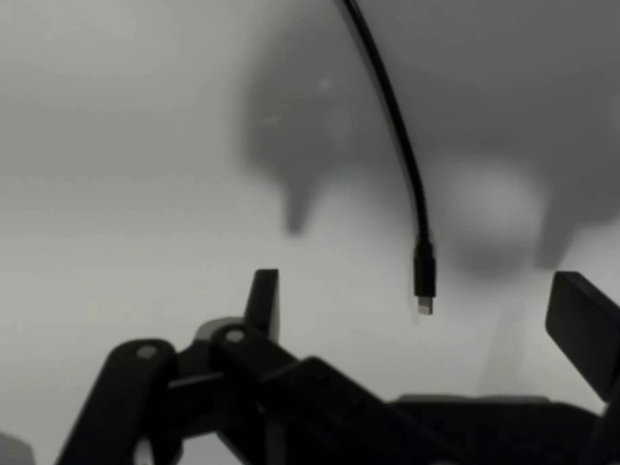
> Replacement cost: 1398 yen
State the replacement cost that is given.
1398 yen
> I'm trying to tell which is farther from the camera, the point at (237, 167) or the point at (47, 417).
point at (47, 417)
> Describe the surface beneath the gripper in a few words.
A smooth, pale, plain surface
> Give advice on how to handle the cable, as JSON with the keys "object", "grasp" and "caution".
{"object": "cable", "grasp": "hold it by the firm black housing behind the tip", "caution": "avoid bending the cord sharply or squeezing the exposed tip"}
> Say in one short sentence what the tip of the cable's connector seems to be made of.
The tip of the connector seems to be made of metal.
